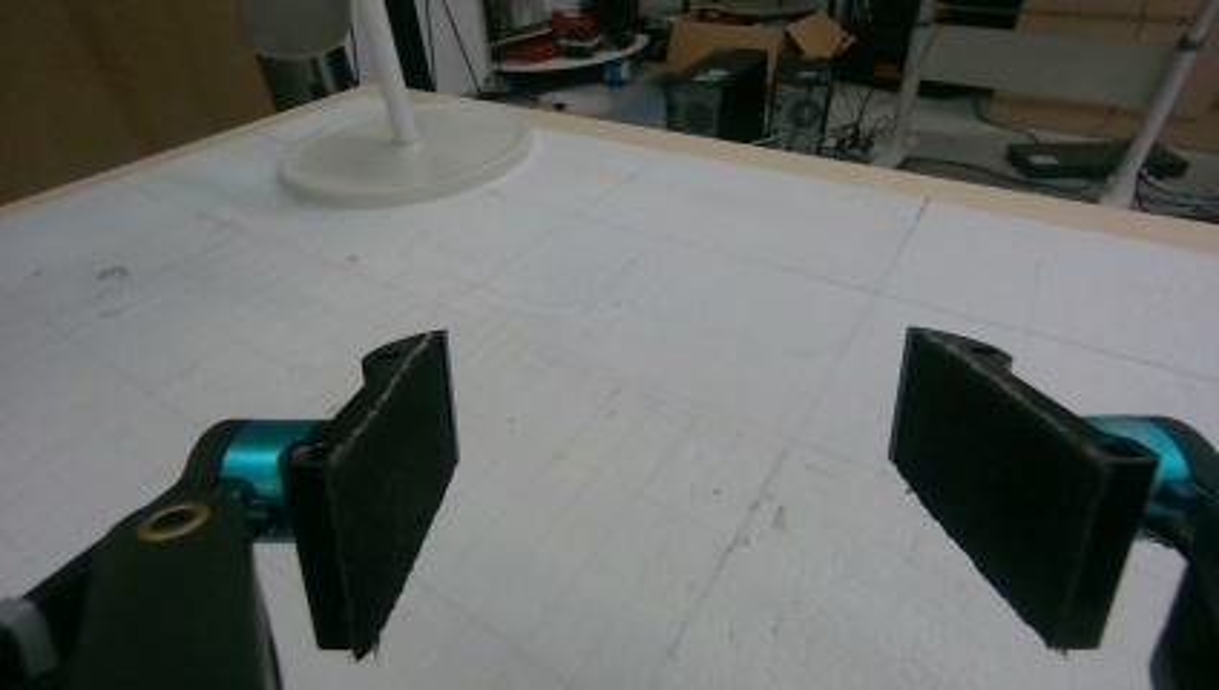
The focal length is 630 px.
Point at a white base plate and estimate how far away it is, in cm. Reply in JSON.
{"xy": [349, 168], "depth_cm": 49.2}
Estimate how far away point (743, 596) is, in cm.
20.4
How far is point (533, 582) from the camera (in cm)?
21.2
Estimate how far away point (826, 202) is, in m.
0.421
